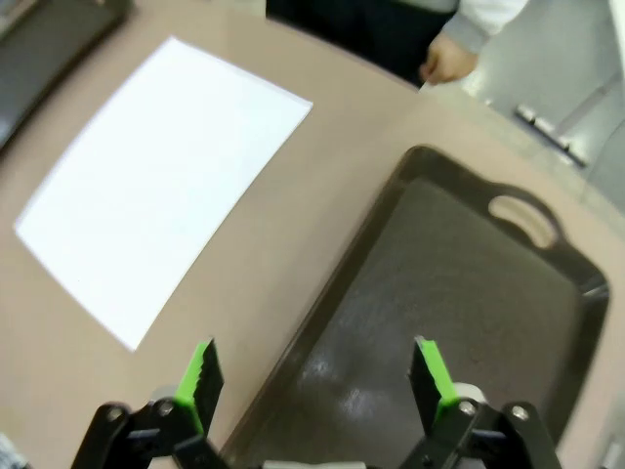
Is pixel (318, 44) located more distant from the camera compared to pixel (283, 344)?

Yes

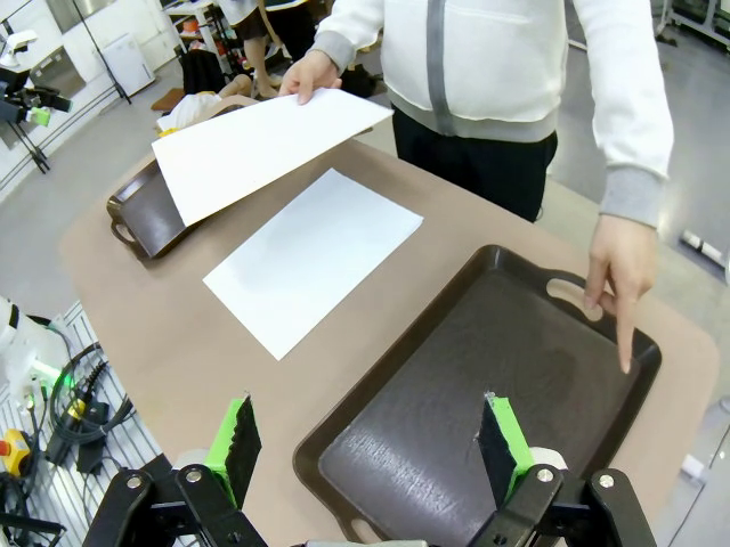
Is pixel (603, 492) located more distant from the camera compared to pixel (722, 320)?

No

